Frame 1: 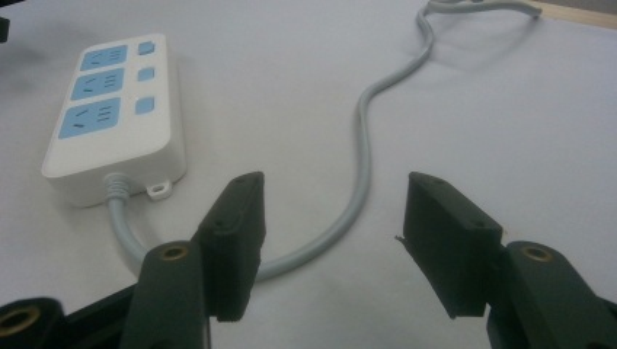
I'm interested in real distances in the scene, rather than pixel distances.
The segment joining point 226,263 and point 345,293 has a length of 93 millimeters.
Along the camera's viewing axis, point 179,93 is 261 millimeters out.
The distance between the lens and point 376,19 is 340 millimeters.
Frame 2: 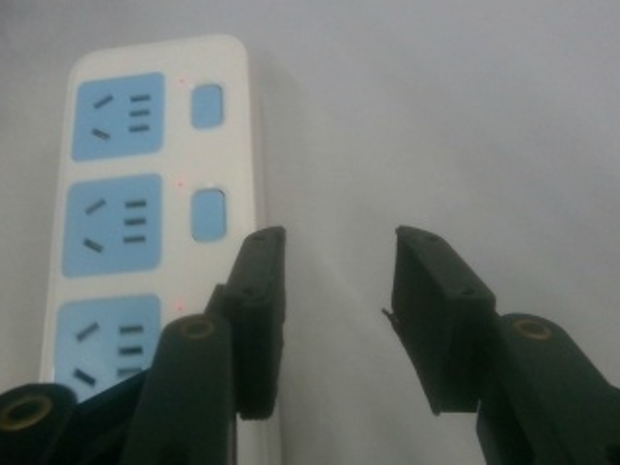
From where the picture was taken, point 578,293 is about 155 millimeters away.
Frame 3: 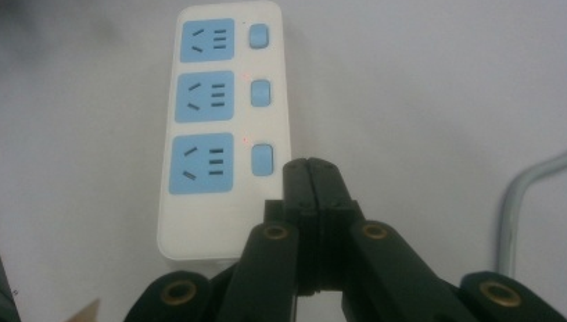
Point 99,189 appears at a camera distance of 189 millimeters.
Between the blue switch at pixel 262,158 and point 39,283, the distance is 148 millimeters.
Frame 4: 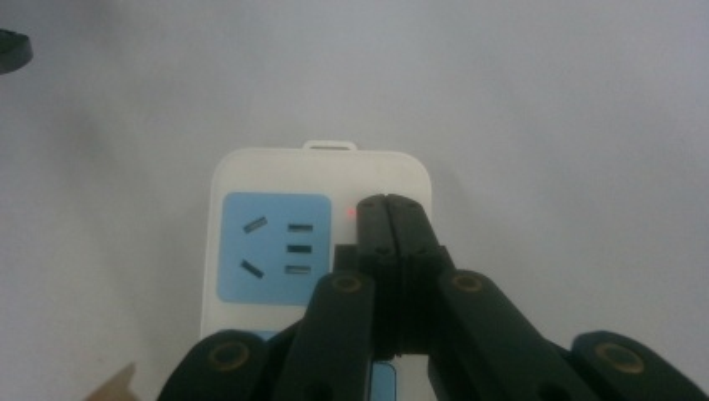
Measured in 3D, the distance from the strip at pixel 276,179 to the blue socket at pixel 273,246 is 21 millimeters.
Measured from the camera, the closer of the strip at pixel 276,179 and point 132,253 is the strip at pixel 276,179.
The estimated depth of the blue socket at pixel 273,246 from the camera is 113 millimeters.
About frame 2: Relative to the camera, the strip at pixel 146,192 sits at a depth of 144 millimeters.
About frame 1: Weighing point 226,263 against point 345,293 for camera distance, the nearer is point 226,263.
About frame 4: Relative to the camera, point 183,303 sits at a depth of 141 millimeters.
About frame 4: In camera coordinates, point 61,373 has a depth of 138 millimeters.
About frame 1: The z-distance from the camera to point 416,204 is 91 millimeters.
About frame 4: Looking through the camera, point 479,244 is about 141 millimeters away.
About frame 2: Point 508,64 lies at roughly 183 millimeters from the camera.
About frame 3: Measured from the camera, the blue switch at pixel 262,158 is 163 millimeters away.
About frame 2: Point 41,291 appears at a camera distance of 167 millimeters.
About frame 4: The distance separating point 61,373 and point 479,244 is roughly 168 millimeters.
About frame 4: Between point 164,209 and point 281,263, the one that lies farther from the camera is point 164,209.
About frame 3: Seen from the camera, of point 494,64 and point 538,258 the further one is point 494,64.
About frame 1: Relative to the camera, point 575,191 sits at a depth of 180 millimeters.
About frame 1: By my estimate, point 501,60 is 275 millimeters from the camera.
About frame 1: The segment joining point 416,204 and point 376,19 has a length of 308 millimeters.
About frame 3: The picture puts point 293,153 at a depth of 196 millimeters.
